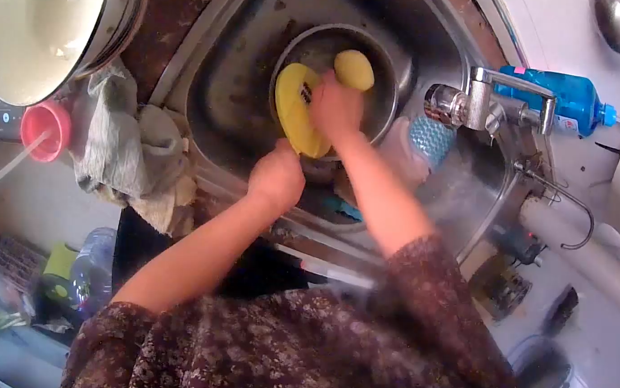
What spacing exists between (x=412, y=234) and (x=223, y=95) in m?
0.366

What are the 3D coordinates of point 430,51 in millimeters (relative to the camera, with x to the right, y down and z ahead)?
(259, -295, 490)

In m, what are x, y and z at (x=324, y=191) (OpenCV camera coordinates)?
(0.028, -0.005, 0.515)

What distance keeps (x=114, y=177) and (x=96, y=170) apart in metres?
0.022

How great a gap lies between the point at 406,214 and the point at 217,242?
231 mm

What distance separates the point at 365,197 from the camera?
1.207 feet

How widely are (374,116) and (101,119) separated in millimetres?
452

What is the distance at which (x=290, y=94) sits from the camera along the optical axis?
1.294 ft

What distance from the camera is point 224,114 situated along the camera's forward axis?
44.4 centimetres

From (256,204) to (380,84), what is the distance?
1.134ft

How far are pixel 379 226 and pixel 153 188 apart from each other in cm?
27.8

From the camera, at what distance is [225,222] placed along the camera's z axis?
27.8cm

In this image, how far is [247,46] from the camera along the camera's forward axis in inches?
16.53

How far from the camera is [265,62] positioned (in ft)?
1.499

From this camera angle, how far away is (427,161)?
1.458ft

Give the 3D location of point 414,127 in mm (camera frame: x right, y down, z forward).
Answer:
(187, -115, 459)

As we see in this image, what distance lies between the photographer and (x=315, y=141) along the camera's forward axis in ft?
1.473

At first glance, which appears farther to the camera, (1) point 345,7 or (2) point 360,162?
(1) point 345,7

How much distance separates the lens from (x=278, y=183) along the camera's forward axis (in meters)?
0.324
